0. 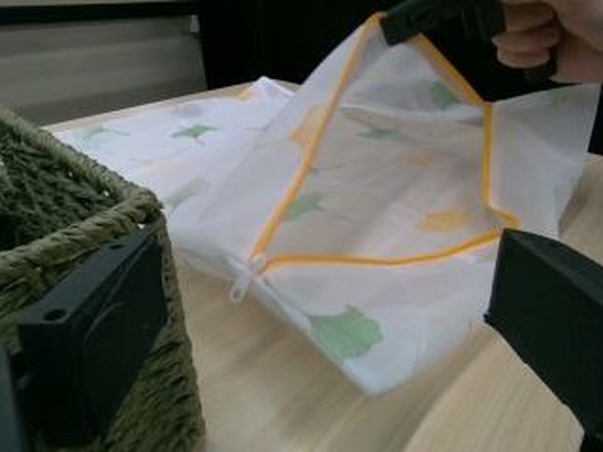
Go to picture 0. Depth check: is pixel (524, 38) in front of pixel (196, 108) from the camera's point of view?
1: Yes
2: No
1
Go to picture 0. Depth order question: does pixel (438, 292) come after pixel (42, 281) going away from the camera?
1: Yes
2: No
1
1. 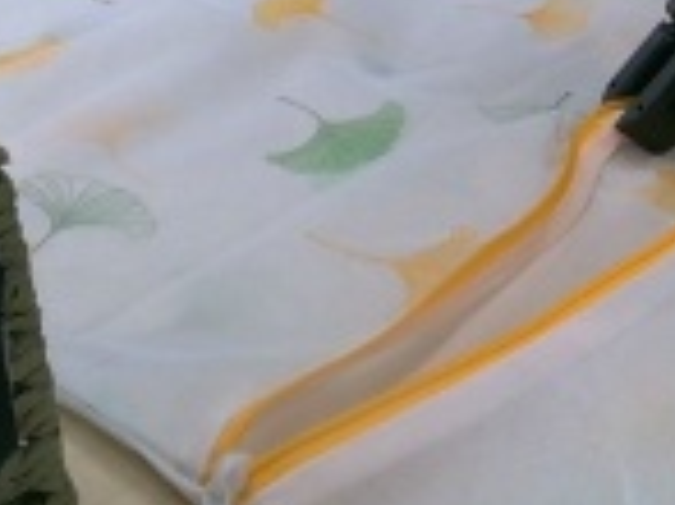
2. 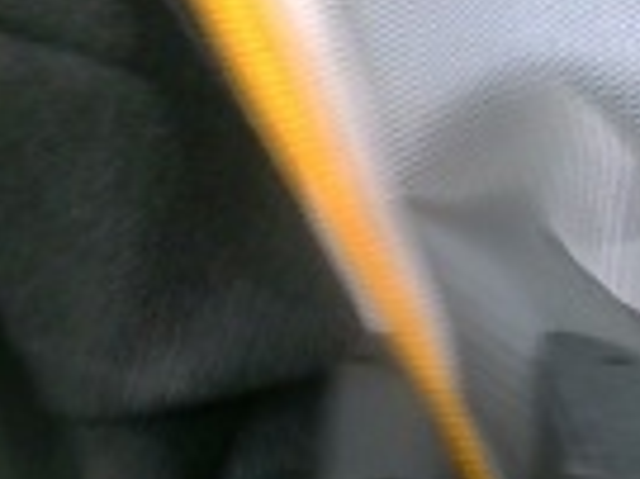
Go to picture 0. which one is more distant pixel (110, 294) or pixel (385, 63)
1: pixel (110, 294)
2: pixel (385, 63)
2
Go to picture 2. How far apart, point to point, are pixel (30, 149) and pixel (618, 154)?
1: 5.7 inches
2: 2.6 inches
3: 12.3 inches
2
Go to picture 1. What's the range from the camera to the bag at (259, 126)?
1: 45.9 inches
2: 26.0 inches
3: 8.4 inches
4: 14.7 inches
4
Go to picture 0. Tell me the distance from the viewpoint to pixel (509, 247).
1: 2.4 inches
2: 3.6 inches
2
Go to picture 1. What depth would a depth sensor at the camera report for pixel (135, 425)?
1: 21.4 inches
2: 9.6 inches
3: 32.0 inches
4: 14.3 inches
2
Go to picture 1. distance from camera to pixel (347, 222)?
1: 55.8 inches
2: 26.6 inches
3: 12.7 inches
3
